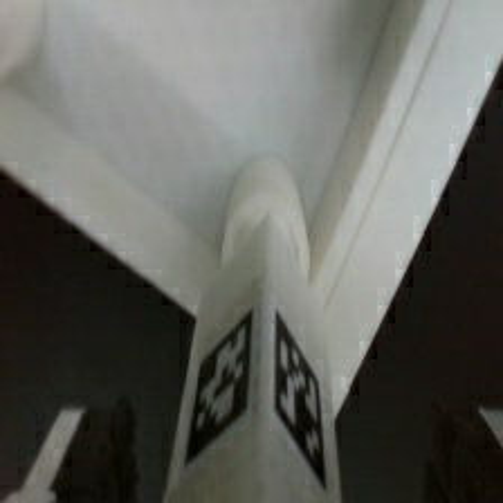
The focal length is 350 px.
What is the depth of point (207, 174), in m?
0.152
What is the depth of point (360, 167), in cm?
12.6
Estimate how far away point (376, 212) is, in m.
0.127
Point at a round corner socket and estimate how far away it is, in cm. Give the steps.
Pixel: (266, 187)
Endpoints: (227, 209), (303, 219)
Size in the image = sqrt((303 - 227)**2 + (219 - 209)**2) = 77 px
True size ~ 3.0 cm
Distance = focal length * true size / size in the image = 350 * 3.0 / 77 = 13.6 cm
